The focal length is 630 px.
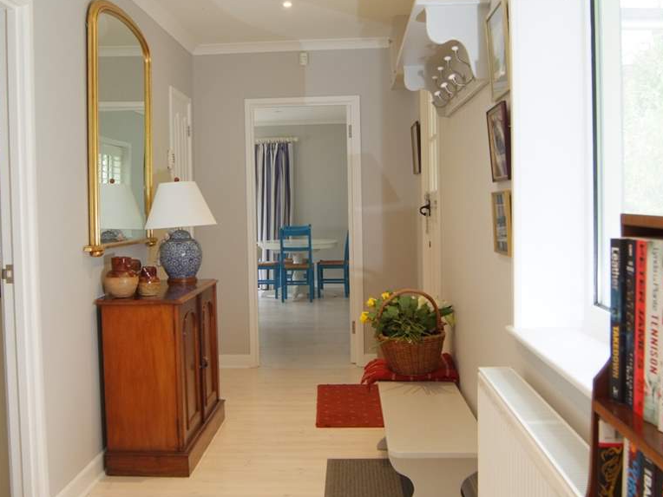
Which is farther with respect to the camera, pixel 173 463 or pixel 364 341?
pixel 364 341

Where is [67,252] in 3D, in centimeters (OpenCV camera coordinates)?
(-115, 2, 264)

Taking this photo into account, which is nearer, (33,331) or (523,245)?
(523,245)

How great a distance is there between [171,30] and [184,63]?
1.44 feet

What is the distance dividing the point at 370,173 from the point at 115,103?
2305 millimetres

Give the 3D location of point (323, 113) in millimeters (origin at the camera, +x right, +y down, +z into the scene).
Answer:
(-124, -1889, 8767)

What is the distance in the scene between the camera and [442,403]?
8.56 ft

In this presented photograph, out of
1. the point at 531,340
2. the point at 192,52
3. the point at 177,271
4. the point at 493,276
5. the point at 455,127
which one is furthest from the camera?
the point at 192,52

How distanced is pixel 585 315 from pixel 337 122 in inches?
315

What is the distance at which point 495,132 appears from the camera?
202 centimetres

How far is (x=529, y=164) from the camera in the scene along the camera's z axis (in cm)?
182

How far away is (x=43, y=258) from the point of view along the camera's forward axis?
7.98 feet

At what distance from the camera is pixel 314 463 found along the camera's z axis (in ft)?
10.2

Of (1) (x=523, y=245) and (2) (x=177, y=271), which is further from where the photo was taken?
(2) (x=177, y=271)

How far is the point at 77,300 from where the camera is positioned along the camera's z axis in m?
2.74

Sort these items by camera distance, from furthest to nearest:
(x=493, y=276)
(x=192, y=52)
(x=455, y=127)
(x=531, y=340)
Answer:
1. (x=192, y=52)
2. (x=455, y=127)
3. (x=493, y=276)
4. (x=531, y=340)

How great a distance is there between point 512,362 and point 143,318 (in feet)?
5.50

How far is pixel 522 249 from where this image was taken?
1.83 meters

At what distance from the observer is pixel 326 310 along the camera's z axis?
7.80 metres

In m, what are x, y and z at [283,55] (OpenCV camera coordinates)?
(-0.38, -1.52, 4.93)

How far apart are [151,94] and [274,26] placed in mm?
1191

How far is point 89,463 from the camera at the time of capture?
2.82 metres

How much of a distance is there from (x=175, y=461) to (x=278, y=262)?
5.87m
